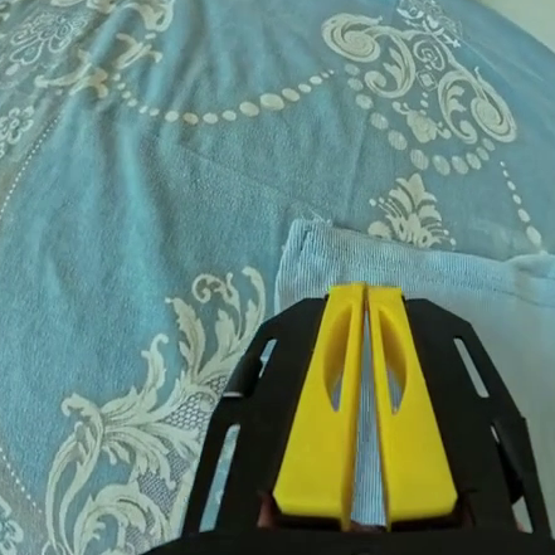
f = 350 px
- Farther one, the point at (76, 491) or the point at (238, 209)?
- the point at (238, 209)
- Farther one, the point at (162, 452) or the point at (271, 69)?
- the point at (271, 69)
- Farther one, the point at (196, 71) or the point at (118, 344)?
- the point at (196, 71)
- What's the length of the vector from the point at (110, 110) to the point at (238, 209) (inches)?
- 5.7 in
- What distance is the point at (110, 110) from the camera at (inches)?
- 10.3 in
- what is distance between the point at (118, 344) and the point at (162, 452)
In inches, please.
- 2.7 in
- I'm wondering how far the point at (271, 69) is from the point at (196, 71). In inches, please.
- 2.7 in
